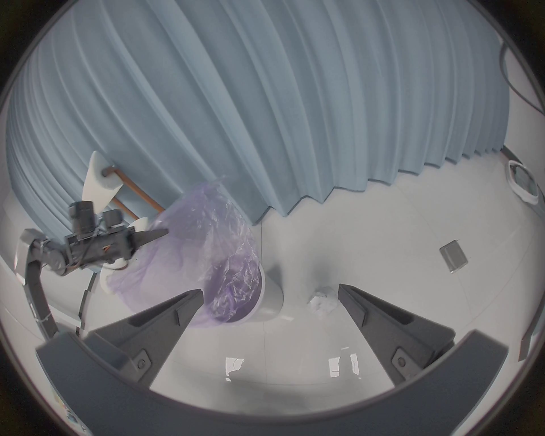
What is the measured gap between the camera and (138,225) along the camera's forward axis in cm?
49.4

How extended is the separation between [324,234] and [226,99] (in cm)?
63.2

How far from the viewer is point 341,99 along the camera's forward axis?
38.4 cm

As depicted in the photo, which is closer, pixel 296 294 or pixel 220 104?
pixel 220 104

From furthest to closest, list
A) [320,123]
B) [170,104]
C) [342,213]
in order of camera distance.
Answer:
[342,213]
[320,123]
[170,104]

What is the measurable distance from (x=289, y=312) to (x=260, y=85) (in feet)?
2.654

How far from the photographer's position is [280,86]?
0.375 metres

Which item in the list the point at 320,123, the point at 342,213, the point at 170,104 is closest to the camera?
the point at 170,104

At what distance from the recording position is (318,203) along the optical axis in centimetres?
74.9

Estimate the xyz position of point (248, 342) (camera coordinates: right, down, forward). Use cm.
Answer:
(-9.0, 48.6, 46.6)

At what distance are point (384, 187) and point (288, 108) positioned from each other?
1.962 feet

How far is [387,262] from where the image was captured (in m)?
0.448

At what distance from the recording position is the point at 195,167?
23.28 inches

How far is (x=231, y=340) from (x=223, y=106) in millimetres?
869

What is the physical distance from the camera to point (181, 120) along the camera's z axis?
0.389 m

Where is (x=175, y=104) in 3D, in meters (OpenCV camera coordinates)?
(-0.317, -0.376, 0.352)

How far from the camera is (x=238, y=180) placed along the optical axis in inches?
25.13

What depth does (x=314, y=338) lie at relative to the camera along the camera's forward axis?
40.2 cm

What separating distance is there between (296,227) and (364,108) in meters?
0.573

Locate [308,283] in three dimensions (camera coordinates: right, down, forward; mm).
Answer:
(142, 254, 535)

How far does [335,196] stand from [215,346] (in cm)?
92.1
